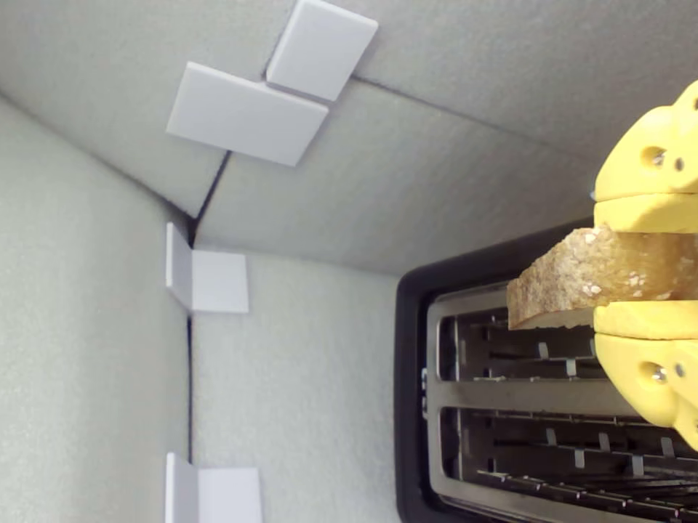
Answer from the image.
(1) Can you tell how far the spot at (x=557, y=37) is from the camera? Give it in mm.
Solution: Roughly 460 millimeters.
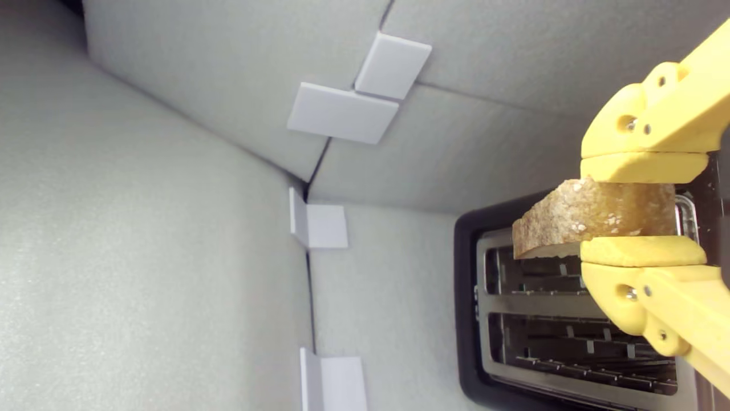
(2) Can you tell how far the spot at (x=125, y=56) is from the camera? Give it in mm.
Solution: Roughly 429 millimeters.
